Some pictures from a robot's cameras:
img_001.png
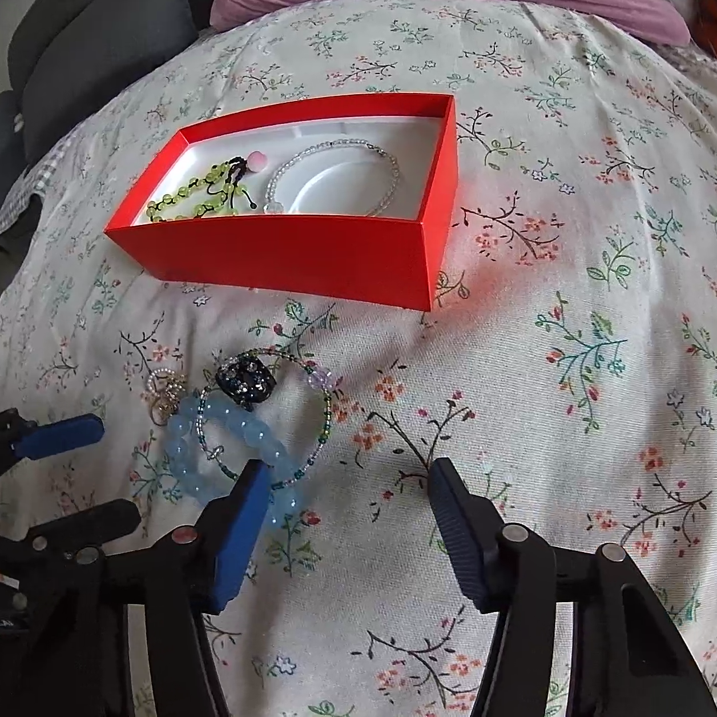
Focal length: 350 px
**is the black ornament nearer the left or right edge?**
Left

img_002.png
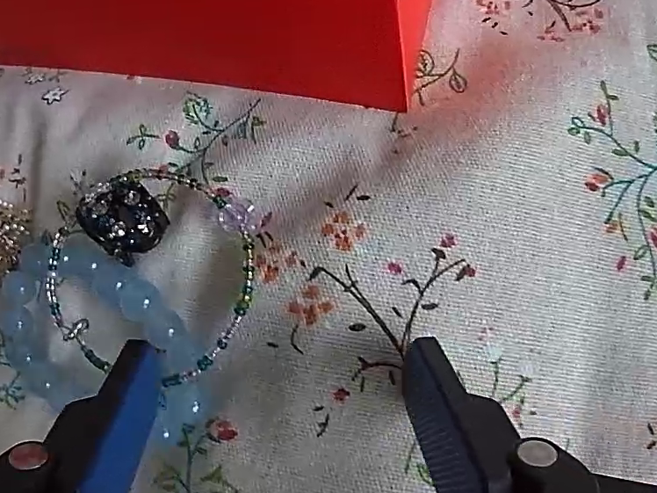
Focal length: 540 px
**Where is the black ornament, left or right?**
Left

